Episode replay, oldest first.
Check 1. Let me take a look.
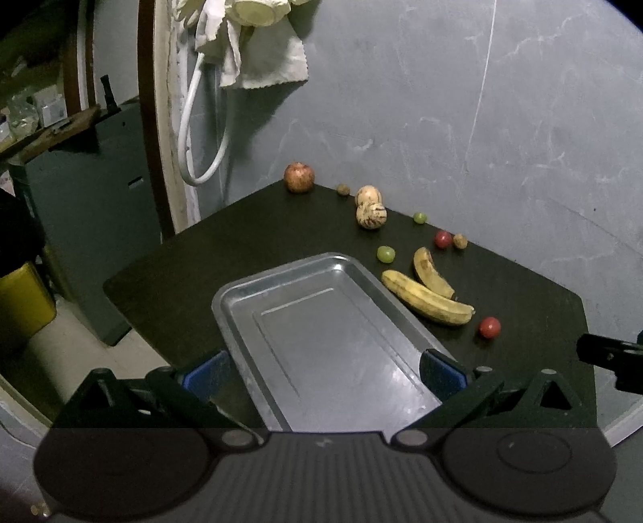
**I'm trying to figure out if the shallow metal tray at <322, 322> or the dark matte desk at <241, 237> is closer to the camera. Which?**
The shallow metal tray.

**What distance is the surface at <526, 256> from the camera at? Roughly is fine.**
Approx. 0.47 m.

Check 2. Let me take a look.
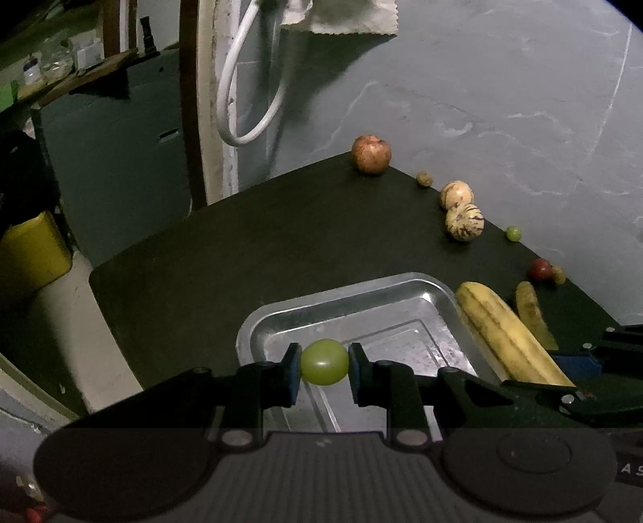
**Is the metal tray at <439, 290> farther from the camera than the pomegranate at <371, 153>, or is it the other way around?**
The pomegranate.

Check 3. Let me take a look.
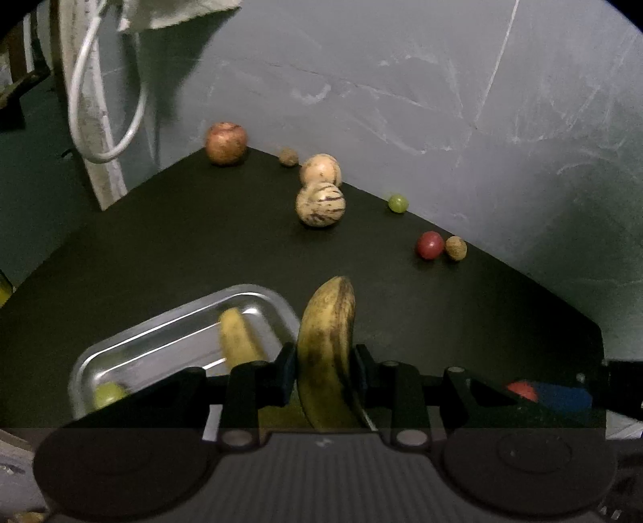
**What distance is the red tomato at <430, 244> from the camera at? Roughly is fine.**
Approx. 0.31 m.

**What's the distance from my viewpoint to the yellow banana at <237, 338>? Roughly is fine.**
Approx. 0.20 m.

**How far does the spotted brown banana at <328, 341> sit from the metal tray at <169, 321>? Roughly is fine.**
Approx. 0.14 m.

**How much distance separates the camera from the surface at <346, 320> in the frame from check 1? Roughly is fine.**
Approx. 0.35 m.

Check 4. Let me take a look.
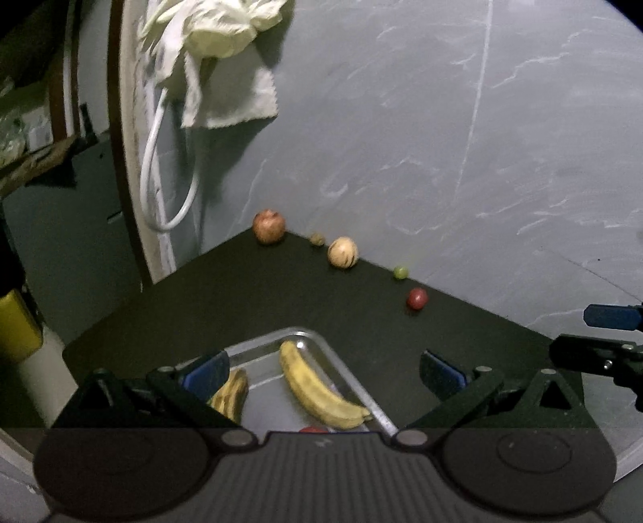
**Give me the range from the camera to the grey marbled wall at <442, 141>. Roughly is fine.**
Approx. 0.37 m.

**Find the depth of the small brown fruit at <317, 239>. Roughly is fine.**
Approx. 0.55 m.

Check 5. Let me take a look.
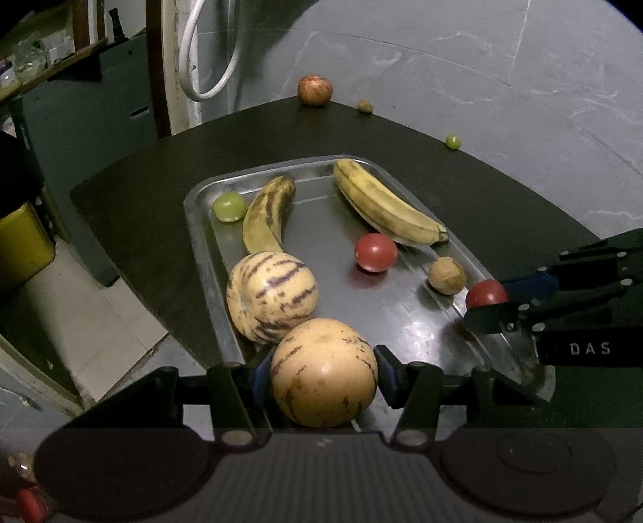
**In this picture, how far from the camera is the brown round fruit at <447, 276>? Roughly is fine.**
Approx. 0.20 m.

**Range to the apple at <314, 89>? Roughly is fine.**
Approx. 0.43 m.

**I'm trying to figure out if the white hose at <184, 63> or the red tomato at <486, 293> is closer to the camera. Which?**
The red tomato.

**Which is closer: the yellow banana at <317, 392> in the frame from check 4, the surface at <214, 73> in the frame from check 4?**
The yellow banana at <317, 392> in the frame from check 4.

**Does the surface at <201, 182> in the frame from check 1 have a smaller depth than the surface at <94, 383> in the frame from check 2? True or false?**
True.

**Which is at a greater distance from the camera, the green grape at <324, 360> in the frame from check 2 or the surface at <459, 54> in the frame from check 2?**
The surface at <459, 54> in the frame from check 2.

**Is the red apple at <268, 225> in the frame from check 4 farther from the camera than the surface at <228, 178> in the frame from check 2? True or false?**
False.

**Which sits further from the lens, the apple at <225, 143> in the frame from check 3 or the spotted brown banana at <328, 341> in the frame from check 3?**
The apple.

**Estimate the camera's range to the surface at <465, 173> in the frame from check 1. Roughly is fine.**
Approx. 0.46 m.

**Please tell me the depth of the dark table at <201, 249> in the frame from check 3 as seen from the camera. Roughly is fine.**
Approx. 0.28 m.

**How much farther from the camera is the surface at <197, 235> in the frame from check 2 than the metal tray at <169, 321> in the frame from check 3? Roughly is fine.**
0.08 m.

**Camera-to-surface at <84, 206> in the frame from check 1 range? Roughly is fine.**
Approx. 0.73 m.

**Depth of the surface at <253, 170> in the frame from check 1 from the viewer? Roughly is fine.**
Approx. 0.71 m.

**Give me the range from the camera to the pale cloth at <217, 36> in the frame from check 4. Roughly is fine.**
Approx. 0.30 m.

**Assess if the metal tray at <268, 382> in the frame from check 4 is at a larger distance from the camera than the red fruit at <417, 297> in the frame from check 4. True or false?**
False.

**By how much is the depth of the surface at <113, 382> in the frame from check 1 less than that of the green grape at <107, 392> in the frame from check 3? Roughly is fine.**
0.09 m.

